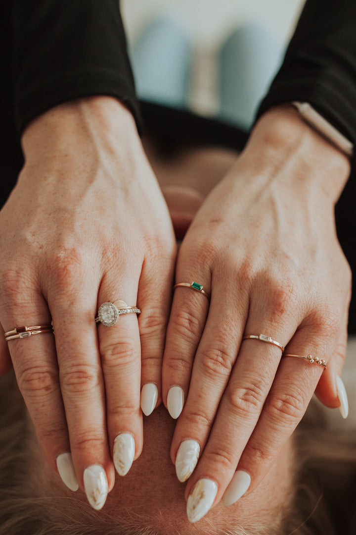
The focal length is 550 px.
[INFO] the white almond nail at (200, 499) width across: 9 millimetres
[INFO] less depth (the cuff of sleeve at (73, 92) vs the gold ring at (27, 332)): the gold ring
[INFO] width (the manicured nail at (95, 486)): 8 millimetres
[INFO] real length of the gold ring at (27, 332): 19 millimetres
